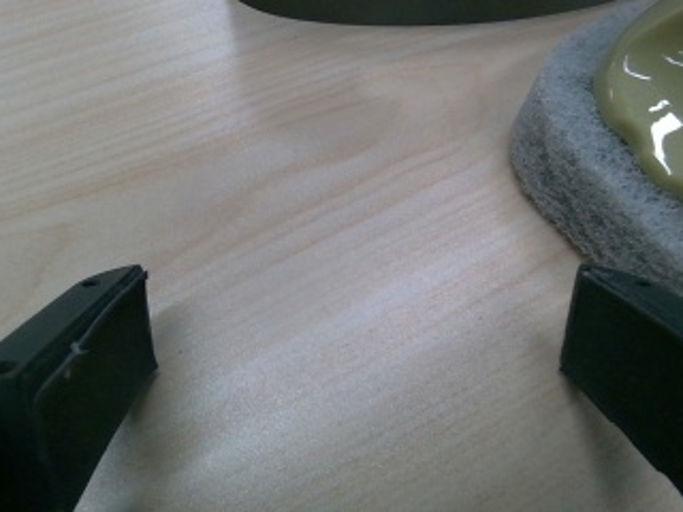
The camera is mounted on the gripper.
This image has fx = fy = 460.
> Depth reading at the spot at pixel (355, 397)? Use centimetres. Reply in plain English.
The spot at pixel (355, 397) is at a depth of 9.6 centimetres.
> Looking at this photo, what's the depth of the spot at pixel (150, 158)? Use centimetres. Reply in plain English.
The spot at pixel (150, 158) sits 12.1 centimetres from the camera.
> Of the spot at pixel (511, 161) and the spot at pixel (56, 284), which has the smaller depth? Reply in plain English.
Comparing the spot at pixel (511, 161) and the spot at pixel (56, 284), the smaller distance from the camera belongs to the spot at pixel (56, 284).
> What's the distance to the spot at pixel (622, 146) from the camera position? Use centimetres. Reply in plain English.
The spot at pixel (622, 146) appears at a camera distance of 10.2 centimetres.
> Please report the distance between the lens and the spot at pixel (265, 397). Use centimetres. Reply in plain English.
The camera depth at the spot at pixel (265, 397) is 9.4 centimetres.
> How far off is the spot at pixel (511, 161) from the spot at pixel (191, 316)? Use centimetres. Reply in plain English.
Measured in 3D, the distance from the spot at pixel (191, 316) to the spot at pixel (511, 161) is 9.2 centimetres.
